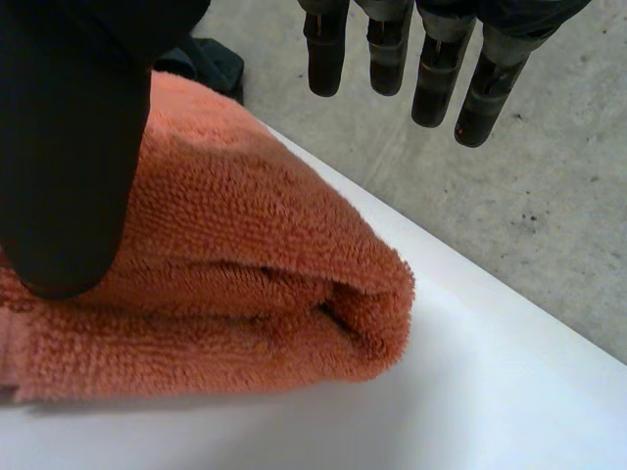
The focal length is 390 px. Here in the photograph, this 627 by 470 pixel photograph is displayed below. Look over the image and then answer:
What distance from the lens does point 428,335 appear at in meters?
0.214

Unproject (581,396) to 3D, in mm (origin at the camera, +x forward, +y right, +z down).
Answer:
(241, 171, 104)

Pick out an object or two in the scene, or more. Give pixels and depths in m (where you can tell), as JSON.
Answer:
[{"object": "table", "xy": [441, 392], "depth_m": 0.168}, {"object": "orange towel", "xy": [254, 284]}]

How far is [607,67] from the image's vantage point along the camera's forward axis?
38.4cm

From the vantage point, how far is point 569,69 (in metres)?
0.404

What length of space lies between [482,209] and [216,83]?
439 millimetres

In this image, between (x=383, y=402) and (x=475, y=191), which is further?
(x=475, y=191)

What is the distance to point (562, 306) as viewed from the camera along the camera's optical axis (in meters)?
0.403

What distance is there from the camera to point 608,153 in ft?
1.252

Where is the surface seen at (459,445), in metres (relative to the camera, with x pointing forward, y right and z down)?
(0.142, 0.056, 0.079)

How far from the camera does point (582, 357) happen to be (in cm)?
32.0

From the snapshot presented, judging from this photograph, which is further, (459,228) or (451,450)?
(459,228)

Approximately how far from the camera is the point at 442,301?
0.276m

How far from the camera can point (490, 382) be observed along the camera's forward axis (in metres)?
0.198

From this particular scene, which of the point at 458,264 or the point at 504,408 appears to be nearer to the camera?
the point at 504,408

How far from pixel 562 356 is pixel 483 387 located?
15.5 centimetres

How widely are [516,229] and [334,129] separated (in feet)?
0.981

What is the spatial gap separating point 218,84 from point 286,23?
169 mm
